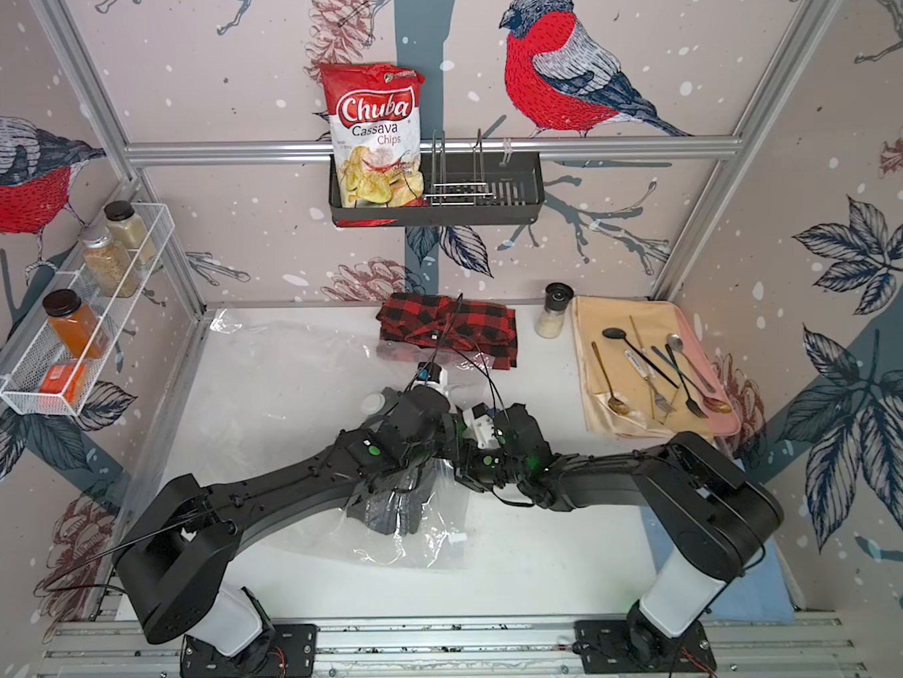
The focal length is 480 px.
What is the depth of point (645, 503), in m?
0.515
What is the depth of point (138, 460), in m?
1.014
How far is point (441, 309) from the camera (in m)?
1.199
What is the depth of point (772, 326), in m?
0.916
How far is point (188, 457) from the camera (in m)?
0.984
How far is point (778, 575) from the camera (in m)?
0.805
